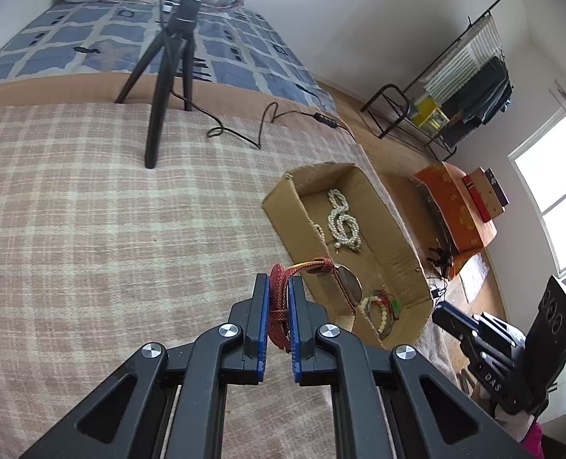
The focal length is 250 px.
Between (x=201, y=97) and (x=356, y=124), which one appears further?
(x=356, y=124)

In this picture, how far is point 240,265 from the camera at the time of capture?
264mm

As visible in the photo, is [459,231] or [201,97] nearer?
[201,97]

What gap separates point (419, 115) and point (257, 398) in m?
2.31

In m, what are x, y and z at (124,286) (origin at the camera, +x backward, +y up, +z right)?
(-0.188, -0.053, -0.142)

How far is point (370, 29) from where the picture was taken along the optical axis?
4.189 ft

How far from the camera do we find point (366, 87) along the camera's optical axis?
184.9cm

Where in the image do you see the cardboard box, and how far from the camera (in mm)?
[276,211], 297 mm

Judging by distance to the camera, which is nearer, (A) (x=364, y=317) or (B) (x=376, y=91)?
(A) (x=364, y=317)

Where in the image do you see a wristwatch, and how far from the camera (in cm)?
[340, 283], 14.2 cm

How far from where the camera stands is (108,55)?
30.5 cm

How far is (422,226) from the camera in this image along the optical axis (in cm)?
138.5

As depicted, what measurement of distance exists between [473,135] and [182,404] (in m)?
3.46

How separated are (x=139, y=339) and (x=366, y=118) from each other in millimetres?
2070

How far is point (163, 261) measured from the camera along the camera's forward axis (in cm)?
22.0

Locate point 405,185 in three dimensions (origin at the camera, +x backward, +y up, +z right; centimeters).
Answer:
(-153.8, 29.2, 84.4)

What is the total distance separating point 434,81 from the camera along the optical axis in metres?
1.39

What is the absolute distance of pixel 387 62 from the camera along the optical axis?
1608mm

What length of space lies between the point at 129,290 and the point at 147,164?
0.493 feet
